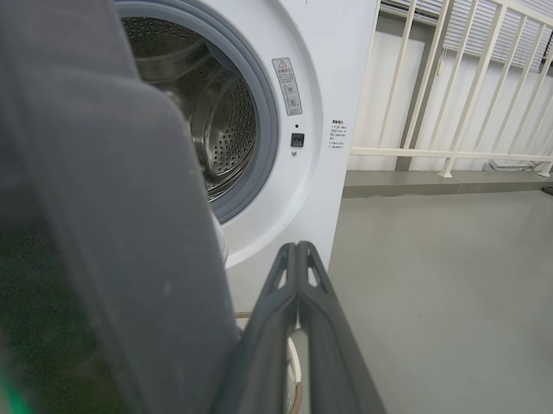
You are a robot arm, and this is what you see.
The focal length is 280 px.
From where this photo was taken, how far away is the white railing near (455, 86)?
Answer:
136 centimetres
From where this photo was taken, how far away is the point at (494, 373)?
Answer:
57 centimetres
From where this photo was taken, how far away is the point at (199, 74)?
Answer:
61 centimetres
